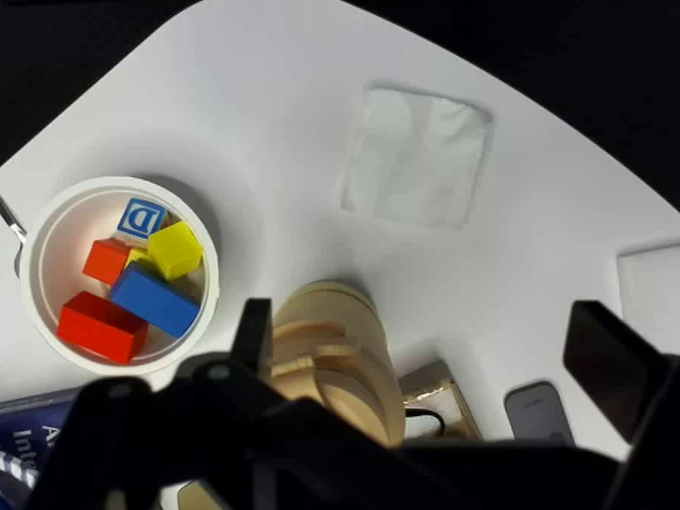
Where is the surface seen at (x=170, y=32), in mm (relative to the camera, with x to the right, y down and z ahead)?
(-142, -186, 454)

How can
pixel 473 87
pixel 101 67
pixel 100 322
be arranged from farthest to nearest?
pixel 101 67 > pixel 473 87 > pixel 100 322

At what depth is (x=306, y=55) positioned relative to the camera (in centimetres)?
45.4

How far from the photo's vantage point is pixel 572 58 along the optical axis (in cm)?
111.0

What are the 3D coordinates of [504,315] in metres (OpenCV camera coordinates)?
(0.138, 0.051, 0.472)

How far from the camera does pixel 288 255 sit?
0.469 meters

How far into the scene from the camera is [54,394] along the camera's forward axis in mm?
469

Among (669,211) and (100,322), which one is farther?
(669,211)

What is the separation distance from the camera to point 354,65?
0.454 m

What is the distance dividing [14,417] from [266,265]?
245mm

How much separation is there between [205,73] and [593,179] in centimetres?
33.2

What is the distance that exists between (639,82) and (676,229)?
789 millimetres

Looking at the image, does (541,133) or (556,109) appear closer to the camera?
(541,133)

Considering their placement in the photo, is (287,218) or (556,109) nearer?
(287,218)

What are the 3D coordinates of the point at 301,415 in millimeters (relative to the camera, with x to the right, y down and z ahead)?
(-7, 27, 94)

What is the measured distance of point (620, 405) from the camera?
0.444 feet

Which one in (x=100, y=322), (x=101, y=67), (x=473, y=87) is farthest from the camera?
(x=101, y=67)

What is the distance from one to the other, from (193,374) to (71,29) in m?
1.203

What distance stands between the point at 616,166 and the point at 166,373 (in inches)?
16.29

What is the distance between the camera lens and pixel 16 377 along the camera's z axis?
1.564ft

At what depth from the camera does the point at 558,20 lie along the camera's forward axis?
3.619ft

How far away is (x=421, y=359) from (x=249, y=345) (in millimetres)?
366

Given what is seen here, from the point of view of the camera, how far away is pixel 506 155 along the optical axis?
1.512 ft
